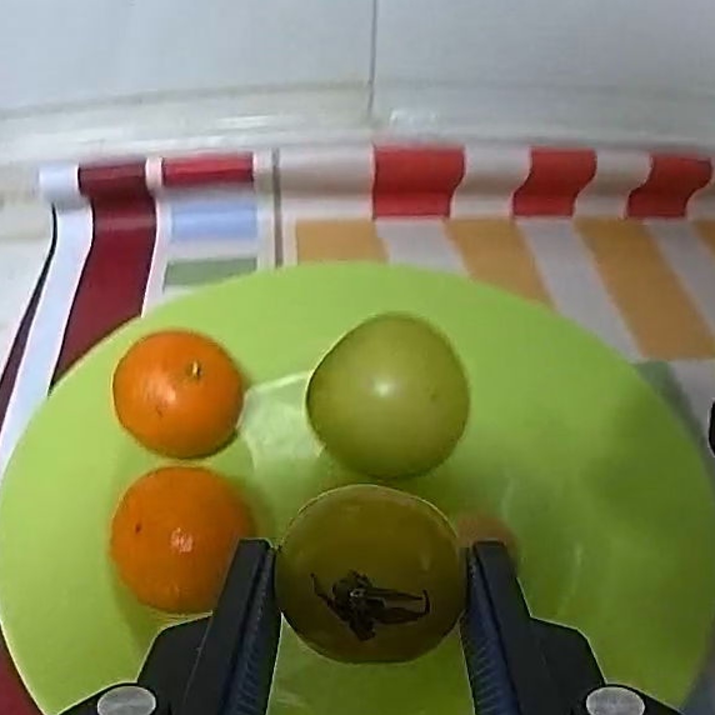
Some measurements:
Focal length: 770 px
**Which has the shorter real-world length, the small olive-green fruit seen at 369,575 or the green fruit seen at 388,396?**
The small olive-green fruit

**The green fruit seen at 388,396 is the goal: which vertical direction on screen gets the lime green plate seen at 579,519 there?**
Up

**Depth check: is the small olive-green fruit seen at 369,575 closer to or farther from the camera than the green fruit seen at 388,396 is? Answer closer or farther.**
Closer

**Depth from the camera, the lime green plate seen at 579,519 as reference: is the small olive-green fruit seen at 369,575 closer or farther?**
Closer

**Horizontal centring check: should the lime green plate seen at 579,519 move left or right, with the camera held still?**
Left

